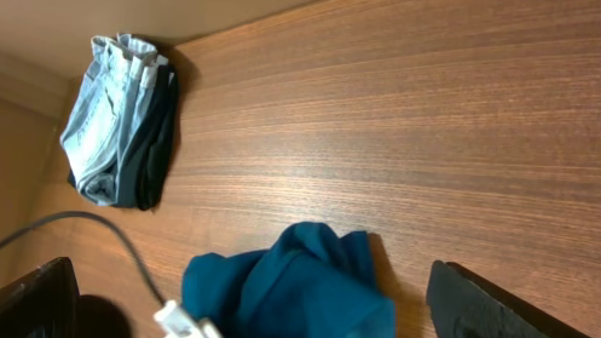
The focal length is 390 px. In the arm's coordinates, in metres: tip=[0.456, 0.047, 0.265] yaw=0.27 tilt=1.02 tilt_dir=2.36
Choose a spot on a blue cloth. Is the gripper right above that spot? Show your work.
Blue cloth: at (290, 298)
Going straight down, the gripper lands at: (490, 295)
Error right in the image ≈ -0.149 m
Error up in the image ≈ -0.002 m
Image right, in the arm's axes = (cos(yaw), sin(yaw)) = (cos(0.27), sin(0.27)) = (0.964, 0.267)
Image up, in the arm's axes = (-sin(yaw), cos(yaw)) = (-0.267, 0.964)
Move = error right × image right + error up × image up = -0.149 × (0.964, 0.267) + (-0.002) × (-0.267, 0.964) = (-0.143, -0.042) m
Goal = tip + move = (0.456, 0.047) + (-0.143, -0.042) = (0.313, 0.005) m
Length of the move = √((-0.143)² + (-0.042)²) = 0.149 m
Lined up (within 0.02 m)? 0.149 ≥ 0.02, so no
